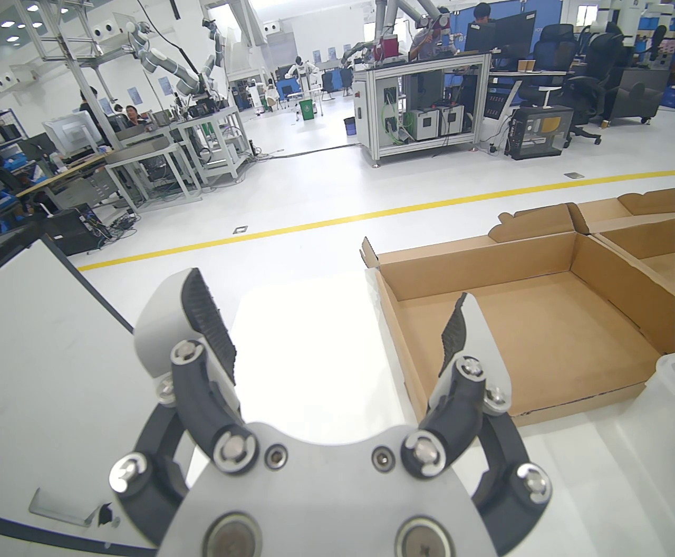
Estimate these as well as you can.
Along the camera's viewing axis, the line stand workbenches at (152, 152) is 2954 mm out.
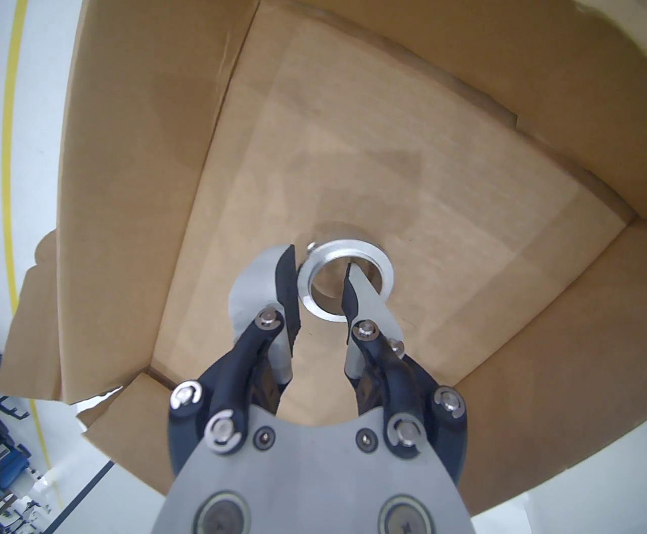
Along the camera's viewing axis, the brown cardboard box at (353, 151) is 118 mm out.
